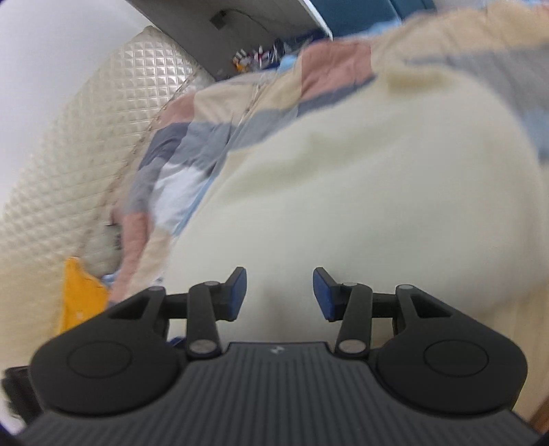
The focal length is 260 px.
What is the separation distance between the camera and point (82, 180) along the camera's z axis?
0.689m

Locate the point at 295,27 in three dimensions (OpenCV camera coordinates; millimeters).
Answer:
(93, -965, 1066)

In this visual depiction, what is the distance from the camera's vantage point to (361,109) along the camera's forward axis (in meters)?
0.292

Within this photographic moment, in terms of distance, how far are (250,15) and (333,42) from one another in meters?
0.926

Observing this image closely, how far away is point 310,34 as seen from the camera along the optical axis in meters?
1.044

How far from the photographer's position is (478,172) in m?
0.149

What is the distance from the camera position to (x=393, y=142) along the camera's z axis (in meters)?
0.230

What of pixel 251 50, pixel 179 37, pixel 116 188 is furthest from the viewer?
pixel 251 50

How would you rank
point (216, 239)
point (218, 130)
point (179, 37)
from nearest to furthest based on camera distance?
1. point (216, 239)
2. point (218, 130)
3. point (179, 37)

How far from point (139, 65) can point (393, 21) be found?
3.686 ft

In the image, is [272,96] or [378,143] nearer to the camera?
[378,143]

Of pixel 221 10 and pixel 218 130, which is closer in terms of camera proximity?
pixel 218 130

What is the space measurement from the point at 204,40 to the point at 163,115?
0.605 meters

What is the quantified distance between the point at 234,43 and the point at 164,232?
119.7cm

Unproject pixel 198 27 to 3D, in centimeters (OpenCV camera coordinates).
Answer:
(-41.7, -97.2, 102.4)

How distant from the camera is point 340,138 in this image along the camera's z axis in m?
0.276

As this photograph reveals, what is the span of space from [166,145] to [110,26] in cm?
91.3

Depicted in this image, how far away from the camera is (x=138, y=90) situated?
2.662 ft

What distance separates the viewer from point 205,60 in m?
1.050

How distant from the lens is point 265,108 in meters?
0.541

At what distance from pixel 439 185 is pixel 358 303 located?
0.464 ft

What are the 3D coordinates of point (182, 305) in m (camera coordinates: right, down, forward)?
(-0.036, 0.034, 0.085)

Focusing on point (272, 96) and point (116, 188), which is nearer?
point (272, 96)
